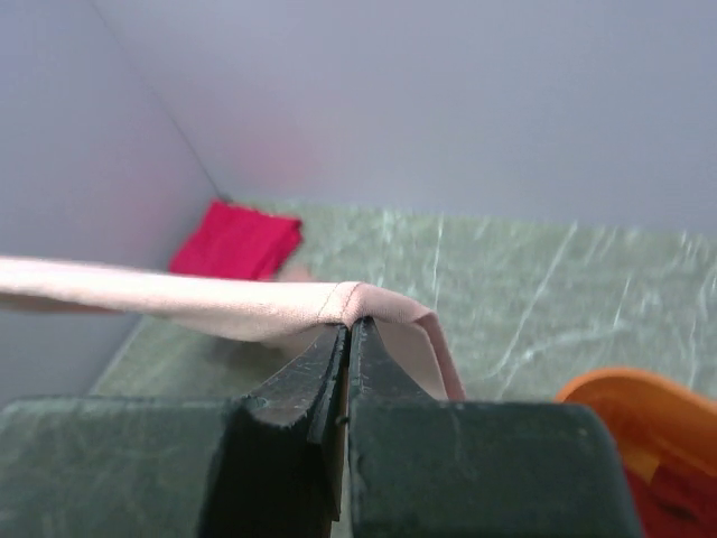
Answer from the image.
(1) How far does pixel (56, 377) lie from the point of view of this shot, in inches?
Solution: about 31.5 in
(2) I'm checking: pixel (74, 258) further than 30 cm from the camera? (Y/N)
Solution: Y
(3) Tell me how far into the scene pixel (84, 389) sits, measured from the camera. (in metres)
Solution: about 0.853 m
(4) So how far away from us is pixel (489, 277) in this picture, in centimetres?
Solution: about 75.2 cm
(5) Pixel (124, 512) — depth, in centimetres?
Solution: about 2.9 cm
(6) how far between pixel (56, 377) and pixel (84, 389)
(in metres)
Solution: about 0.066 m
